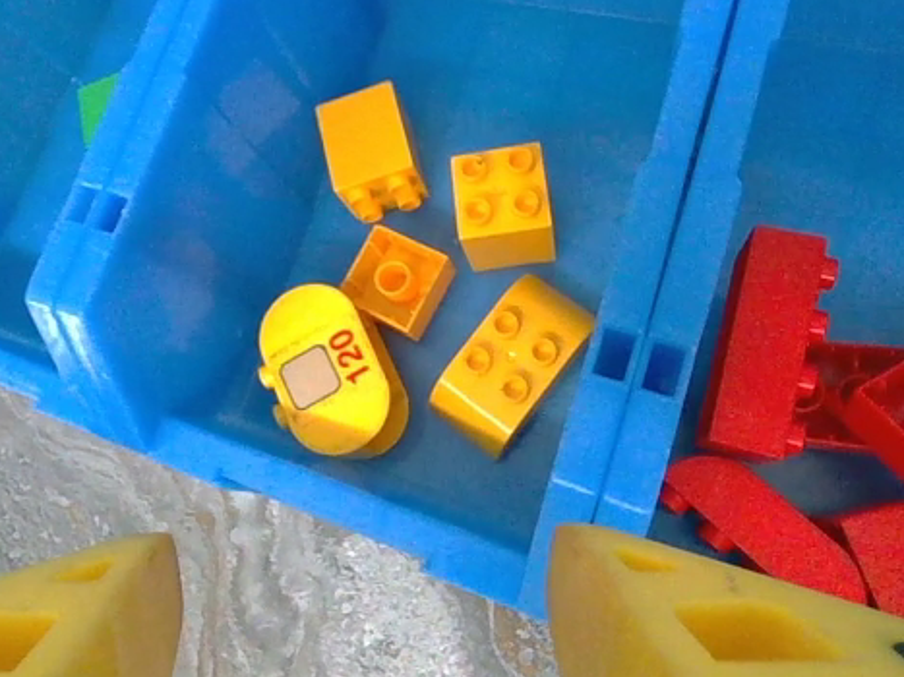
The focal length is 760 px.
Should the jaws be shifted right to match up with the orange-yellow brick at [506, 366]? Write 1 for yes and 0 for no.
1

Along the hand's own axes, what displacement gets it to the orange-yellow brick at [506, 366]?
right: 51 mm / down: 67 mm / forward: 154 mm

